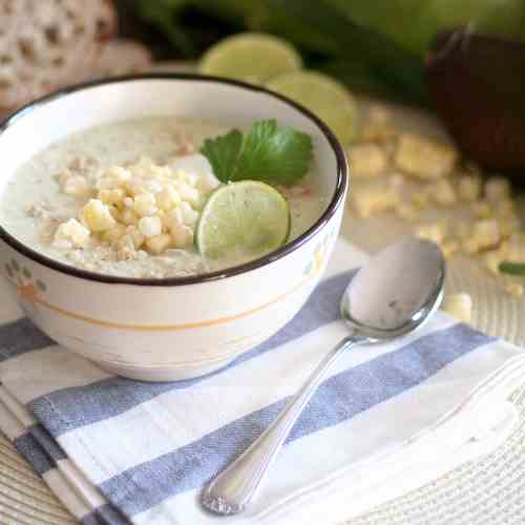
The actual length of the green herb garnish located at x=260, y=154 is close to 0.043 metres.
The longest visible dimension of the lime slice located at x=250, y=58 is 0.054 metres.
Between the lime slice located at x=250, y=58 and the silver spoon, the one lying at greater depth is the lime slice.
